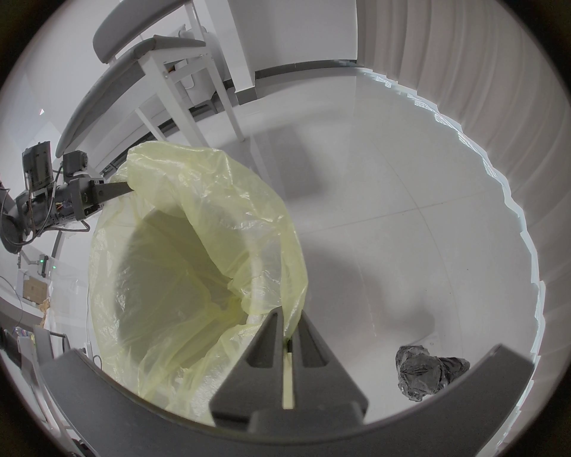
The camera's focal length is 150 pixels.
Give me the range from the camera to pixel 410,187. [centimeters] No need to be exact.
Roughly 38 centimeters from the viewpoint.
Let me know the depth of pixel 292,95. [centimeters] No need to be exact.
81 centimeters, roughly.
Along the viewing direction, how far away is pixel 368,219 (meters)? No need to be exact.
Approximately 0.36 meters.
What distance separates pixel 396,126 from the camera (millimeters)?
Maybe 524 millimeters.
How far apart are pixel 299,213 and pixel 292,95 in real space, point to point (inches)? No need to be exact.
Roughly 36 inches.
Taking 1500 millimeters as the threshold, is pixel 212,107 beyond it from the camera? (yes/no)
No.
